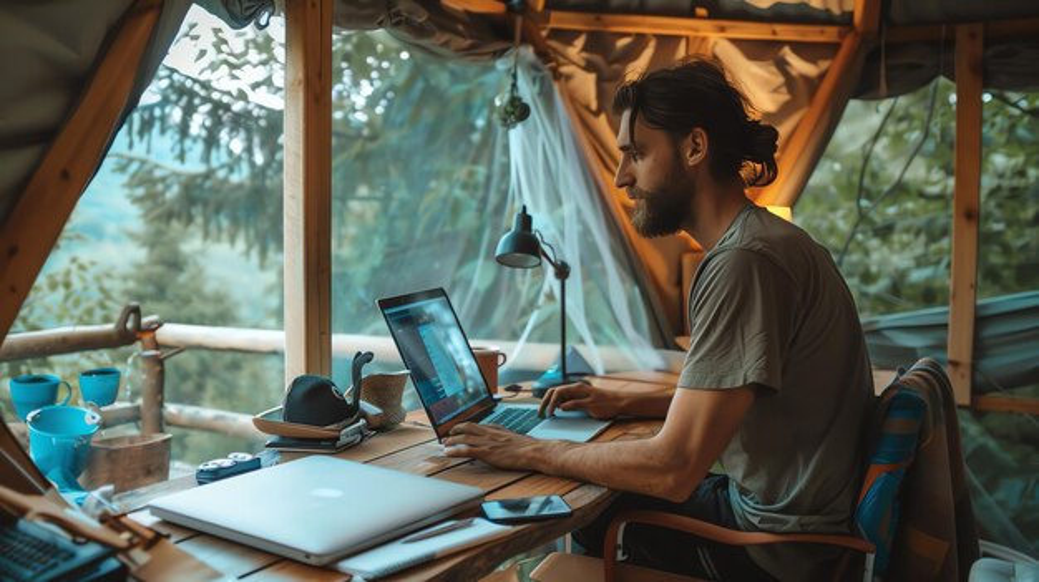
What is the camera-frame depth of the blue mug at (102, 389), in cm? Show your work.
Edges: (78, 386), (119, 386)
Physical size across the line of sight ~ 12.0 cm
Size in the image = 119 - 78 = 41 px
Focal length ~ 810 px
Depth = focal length * physical size / size in the image = 810 * 12.0 / 41 = 237.1 cm
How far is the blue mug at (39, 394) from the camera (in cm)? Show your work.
Edges: (8, 394), (71, 394)
Physical size across the line of sight ~ 16.1 cm
Size in the image = 71 - 8 = 63 px
Depth = focal length * physical size / size in the image = 810 * 16.1 / 63 = 207.0 cm
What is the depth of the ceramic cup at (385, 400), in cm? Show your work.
Edges: (384, 372), (384, 430)
Physical size across the line of sight ~ 14.4 cm
Size in the image = 430 - 372 = 58 px
Depth = focal length * physical size / size in the image = 810 * 14.4 / 58 = 201.1 cm
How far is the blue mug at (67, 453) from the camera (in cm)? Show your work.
Edges: (63, 405), (63, 491)
Physical size across the line of sight ~ 19.8 cm
Size in the image = 491 - 405 = 86 px
Depth = focal length * physical size / size in the image = 810 * 19.8 / 86 = 186.5 cm
